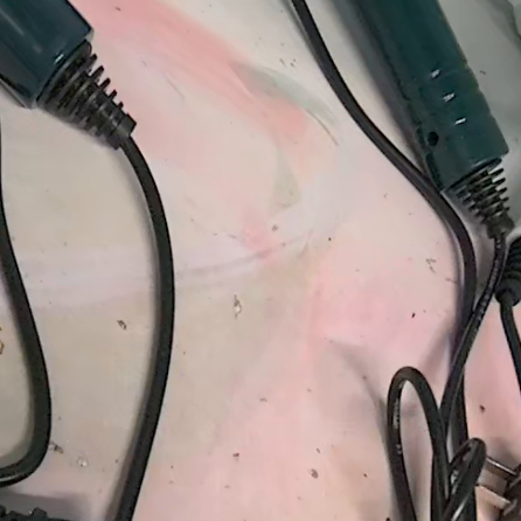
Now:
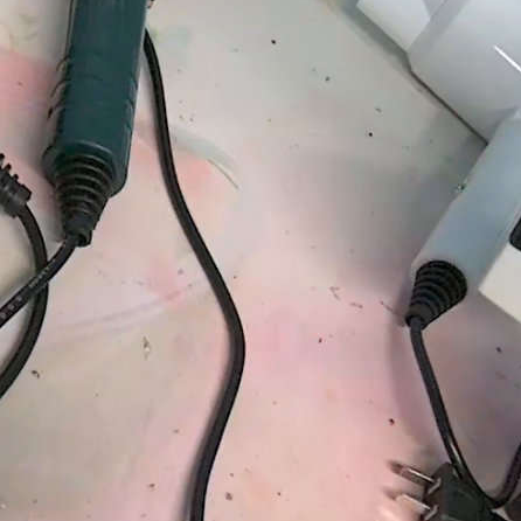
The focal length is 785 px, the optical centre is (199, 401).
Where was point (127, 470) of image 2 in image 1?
[213, 436]
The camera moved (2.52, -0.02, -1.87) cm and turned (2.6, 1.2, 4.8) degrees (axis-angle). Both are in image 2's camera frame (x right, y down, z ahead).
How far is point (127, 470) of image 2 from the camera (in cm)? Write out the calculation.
Same point in image 1: (213, 436)
Lens distortion: small
Corrected for the turn = (213, 436) rotated by (-2.6, -1.2, -4.8) degrees = (201, 471)
Parallax in x = 201 − 127 = 74 px
Pixels from centre = 201 − 199 = 2 px
Depth = (focal length × move right − pixels from centre × move ahead) ÷ parallax = (785 × 2.52 − 2 × (-1.87)) ÷ 74 = (1978.2 − (-3.74)) ÷ 74 = 1981.94 ÷ 74 = 26.8 cm
